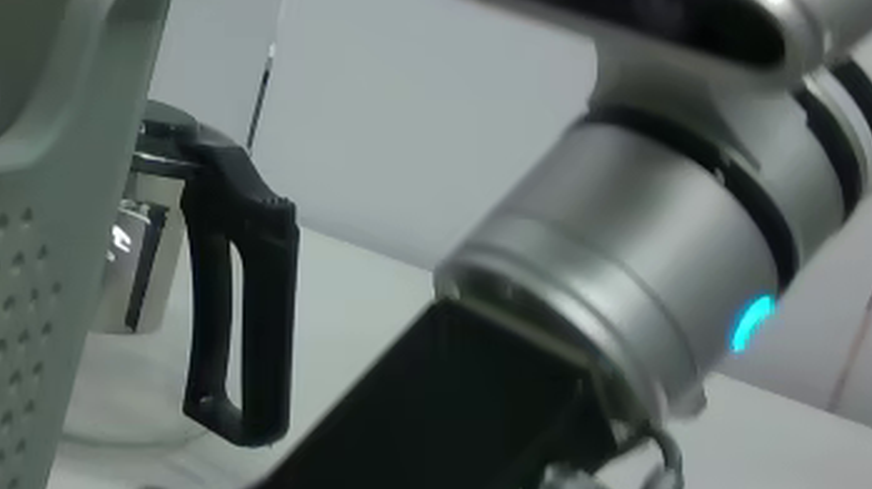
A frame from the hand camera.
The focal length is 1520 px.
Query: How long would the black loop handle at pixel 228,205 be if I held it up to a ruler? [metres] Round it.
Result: 0.11
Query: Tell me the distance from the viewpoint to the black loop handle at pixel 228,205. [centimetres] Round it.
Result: 54
